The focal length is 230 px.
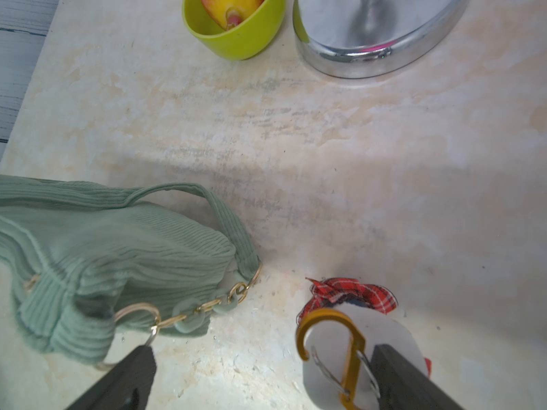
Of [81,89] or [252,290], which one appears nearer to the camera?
[252,290]

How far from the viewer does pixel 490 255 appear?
0.517 feet

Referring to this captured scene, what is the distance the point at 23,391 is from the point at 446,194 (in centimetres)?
51.7

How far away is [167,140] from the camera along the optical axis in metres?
0.28

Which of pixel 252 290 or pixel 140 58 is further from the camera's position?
pixel 140 58

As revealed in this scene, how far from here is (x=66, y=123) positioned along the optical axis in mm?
357

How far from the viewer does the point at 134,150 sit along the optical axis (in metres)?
0.29

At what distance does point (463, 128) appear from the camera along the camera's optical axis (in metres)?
0.18

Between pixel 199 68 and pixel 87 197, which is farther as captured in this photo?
pixel 199 68

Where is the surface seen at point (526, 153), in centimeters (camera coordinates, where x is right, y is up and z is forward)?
(16.8, 3.2, 16.4)

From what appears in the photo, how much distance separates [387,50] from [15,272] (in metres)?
0.28

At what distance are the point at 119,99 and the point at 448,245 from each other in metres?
0.41

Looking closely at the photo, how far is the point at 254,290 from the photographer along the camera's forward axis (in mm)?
203

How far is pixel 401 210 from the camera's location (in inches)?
7.09

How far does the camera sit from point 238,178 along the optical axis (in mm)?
233

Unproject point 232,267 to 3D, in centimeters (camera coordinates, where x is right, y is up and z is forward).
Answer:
(-3.9, -5.5, 21.0)

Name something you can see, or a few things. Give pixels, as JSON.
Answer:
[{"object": "decoration", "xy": [381, 337]}]

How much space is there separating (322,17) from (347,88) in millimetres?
62
